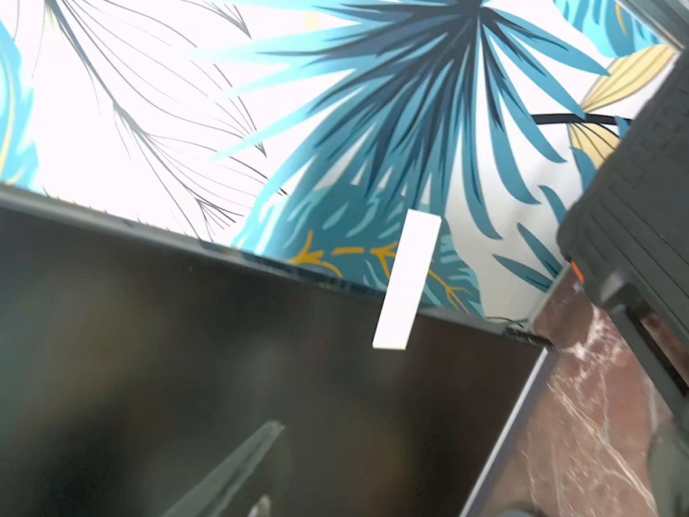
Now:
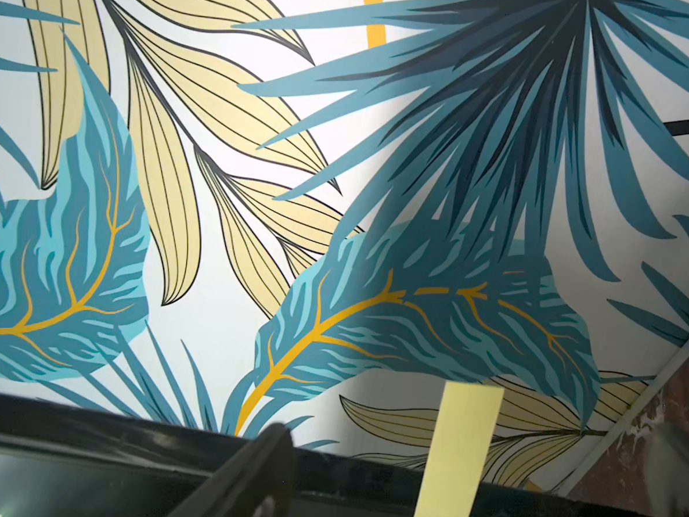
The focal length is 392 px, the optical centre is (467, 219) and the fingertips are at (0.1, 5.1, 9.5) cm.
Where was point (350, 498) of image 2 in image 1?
[346, 297]
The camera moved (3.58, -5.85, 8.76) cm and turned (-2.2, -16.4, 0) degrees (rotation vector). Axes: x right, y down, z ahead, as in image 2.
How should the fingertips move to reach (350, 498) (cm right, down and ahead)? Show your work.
Match in image 1: (346, 297)
Lens distortion: small
Corrected for the turn = (346, 297) rotated by (2.2, 16.4, 0) degrees = (462, 278)
Shift in y = 278 - 498 = -220 px
Pixels from centre = 278 - 219 = 59 px
Depth = (focal length · move down - pixels from centre · move ahead) / shift = (392 · (-5.85) - 59 · 8.76) / (-220) = (-2293.2 - 516.84) / (-220) = -2810.04 / (-220) = 12.8 cm
Right of the camera ≈ -3.8 cm
Down from the camera ≈ 8.5 cm
From the fingertips = (right, down, depth) - fingertips = (-3.8, 8.5, 12.8) - (0.1, 5.1, 9.5) = (-3.9, 3.4, 3.3) cm
Would closing now pinch that exact spot? no
